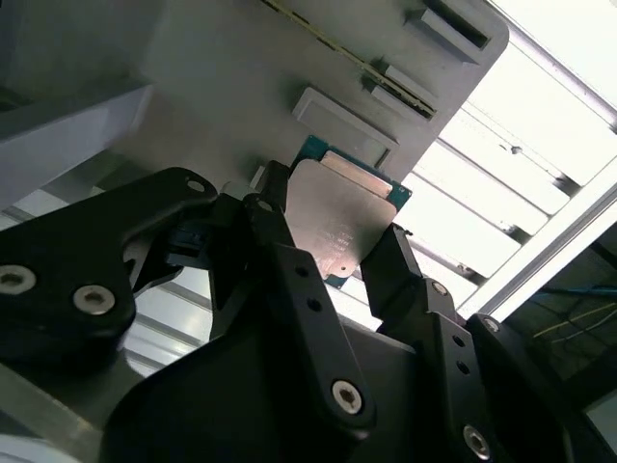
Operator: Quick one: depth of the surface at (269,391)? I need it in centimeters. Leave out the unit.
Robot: 6.6
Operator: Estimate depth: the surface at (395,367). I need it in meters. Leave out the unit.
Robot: 0.083
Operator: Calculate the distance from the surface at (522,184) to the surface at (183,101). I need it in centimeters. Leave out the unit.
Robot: 20.1
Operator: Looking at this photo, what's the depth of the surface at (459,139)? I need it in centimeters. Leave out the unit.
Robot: 21.5
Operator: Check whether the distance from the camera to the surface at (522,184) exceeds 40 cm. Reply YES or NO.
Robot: NO
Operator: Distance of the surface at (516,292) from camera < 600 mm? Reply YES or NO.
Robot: YES
